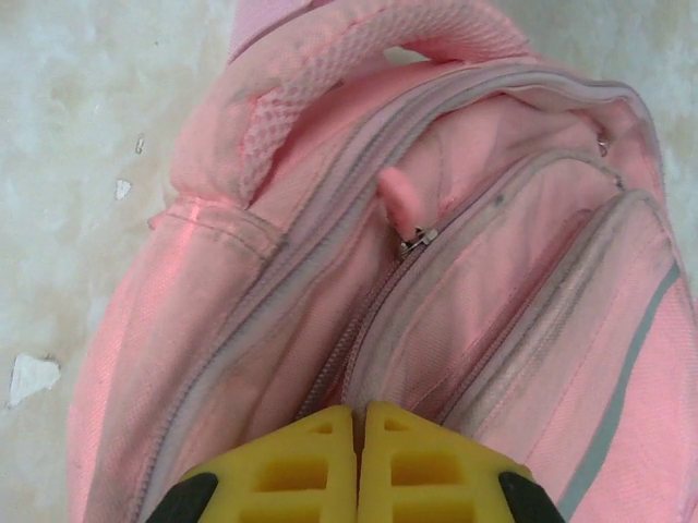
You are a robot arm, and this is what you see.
1. What distance separates point (216,439) from the camera in centimetres?
9.1 cm.
2. Let me know the depth of point (336,444). Use centimetres.
7.2 cm.
3. What depth does the camera see point (510,357) at in centimetres?
11.7 cm.
4. Distance from camera to point (683,216): does it exceed 60 cm?
No.
5. Range to point (161,156) in centimetres?
14.5 cm.
6. What's the depth to point (154,135) in centimetres?
14.4 cm.
7. So how far is point (161,156) from point (80,272) in centimetres?
4.6 cm.
8. What's the camera's distance to point (80,272) in centimetres?
13.4 cm.
